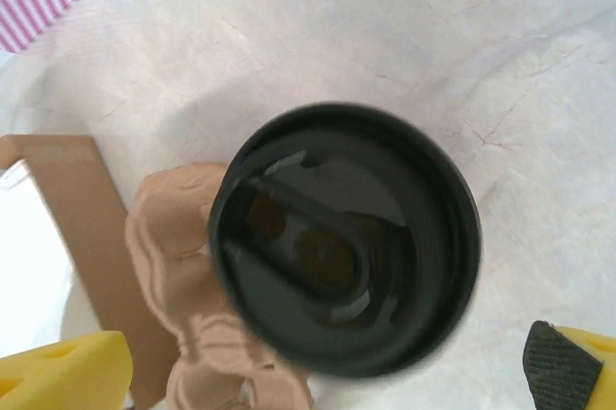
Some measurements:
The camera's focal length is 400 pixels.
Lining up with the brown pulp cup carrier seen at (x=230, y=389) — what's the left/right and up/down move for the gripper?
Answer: 6.6 cm to the left and 16.8 cm down.
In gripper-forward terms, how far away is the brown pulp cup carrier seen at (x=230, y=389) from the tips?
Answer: Still 12.2 cm.
